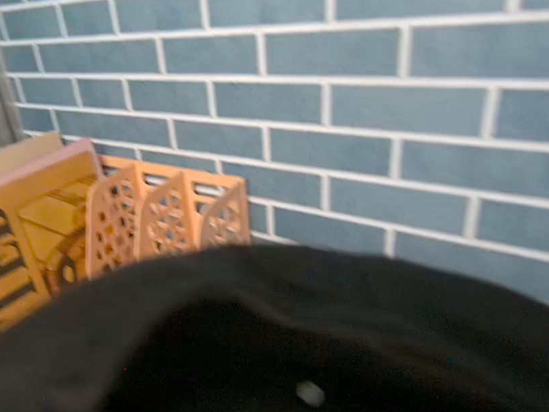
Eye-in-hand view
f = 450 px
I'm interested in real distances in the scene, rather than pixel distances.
(1) need distance pixel (439,24) to pixel (442,241)
Tell me briefly.
Solution: Roughly 17.1 centimeters.
(2) Camera distance of pixel (72,21)? Answer in a sentence.
Solution: Pixel (72,21) sits about 51.9 centimeters away.
(3) What's the distance to pixel (131,165) from the camera position? Tell me briefly.
Solution: Estimated at 56.6 centimeters.
(4) Would you say pixel (509,233) or pixel (527,56) is farther from the camera? Answer in a sentence.
Solution: That would be pixel (509,233).
(5) What is the depth value of pixel (439,24)? Answer in a sentence.
Solution: That's 36.5 centimeters.
